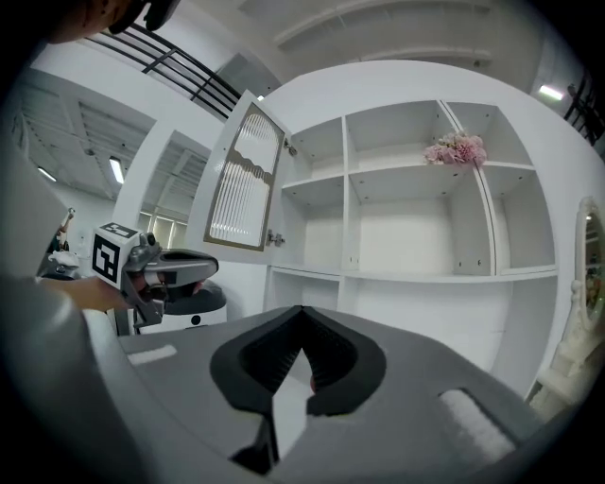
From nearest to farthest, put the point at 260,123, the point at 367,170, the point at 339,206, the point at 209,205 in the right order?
the point at 209,205
the point at 367,170
the point at 260,123
the point at 339,206

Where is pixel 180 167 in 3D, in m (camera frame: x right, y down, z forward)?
(-1.772, -1.037, 1.531)

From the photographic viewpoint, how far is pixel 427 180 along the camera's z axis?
1.168ft

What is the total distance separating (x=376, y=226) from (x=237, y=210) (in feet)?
1.721

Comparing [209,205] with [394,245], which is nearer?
[209,205]

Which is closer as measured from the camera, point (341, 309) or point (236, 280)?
point (341, 309)

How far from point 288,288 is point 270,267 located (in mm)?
149

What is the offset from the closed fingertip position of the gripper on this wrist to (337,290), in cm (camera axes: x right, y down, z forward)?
(15.3, 17.1, 49.5)

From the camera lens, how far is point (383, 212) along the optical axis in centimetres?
54.8

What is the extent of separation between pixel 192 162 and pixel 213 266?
2141mm

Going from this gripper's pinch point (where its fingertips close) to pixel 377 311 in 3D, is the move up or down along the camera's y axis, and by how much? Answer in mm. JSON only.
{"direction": "down", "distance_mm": 224}

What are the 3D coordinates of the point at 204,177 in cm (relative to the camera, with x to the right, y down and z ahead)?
(-25.7, -16.3, 30.9)

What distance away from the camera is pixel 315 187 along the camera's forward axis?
1.730 feet

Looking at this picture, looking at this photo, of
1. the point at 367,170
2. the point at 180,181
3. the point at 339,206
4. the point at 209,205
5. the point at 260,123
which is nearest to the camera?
the point at 209,205

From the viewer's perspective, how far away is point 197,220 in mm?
300

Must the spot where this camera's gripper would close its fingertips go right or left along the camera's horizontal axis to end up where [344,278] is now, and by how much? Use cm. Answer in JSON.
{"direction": "right", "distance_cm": 11.8}

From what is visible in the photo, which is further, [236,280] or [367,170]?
[236,280]

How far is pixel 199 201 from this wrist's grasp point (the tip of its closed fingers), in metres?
0.353

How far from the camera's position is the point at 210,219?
0.331 meters

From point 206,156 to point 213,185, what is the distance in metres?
1.536

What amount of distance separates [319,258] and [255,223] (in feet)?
1.134

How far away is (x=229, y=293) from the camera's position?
3.321 ft

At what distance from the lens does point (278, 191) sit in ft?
1.779

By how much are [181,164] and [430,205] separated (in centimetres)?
256.8

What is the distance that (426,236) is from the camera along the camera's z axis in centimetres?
44.6

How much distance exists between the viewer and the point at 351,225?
1.402ft

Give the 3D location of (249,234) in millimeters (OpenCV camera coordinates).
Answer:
(-174, -16, 436)
